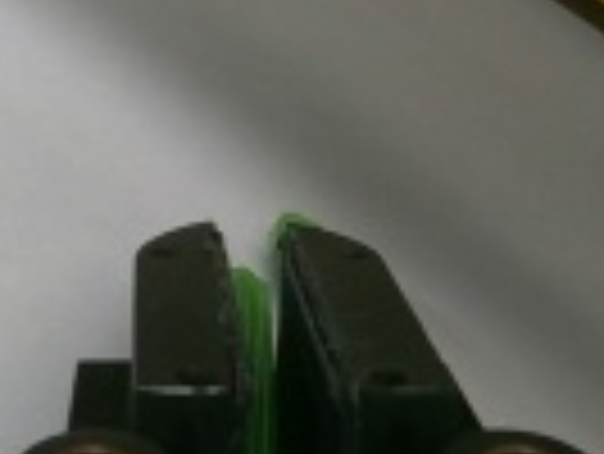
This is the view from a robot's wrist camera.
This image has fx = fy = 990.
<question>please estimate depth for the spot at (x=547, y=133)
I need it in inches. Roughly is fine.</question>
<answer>Around 6 in</answer>
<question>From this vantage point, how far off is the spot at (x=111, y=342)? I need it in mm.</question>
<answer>Around 110 mm</answer>
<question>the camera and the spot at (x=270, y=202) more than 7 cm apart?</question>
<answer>Yes</answer>
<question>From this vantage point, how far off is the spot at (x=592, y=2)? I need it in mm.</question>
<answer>Around 163 mm</answer>
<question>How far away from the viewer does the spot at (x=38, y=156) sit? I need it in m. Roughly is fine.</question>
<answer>Around 0.12 m</answer>
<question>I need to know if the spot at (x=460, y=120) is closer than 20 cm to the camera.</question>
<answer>Yes</answer>
